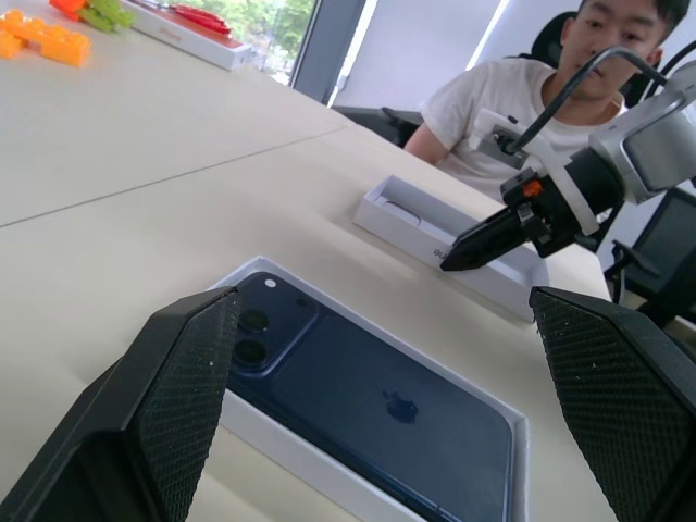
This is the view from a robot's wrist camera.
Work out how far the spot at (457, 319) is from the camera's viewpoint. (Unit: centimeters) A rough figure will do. I'd estimate 32 centimeters.
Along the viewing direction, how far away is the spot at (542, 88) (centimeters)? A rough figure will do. 89 centimeters from the camera.
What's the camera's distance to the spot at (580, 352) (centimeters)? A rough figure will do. Close to 8 centimeters.
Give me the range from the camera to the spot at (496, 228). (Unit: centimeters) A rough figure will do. I'd estimate 33 centimeters.
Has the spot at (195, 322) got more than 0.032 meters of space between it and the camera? Yes
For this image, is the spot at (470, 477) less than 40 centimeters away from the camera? Yes
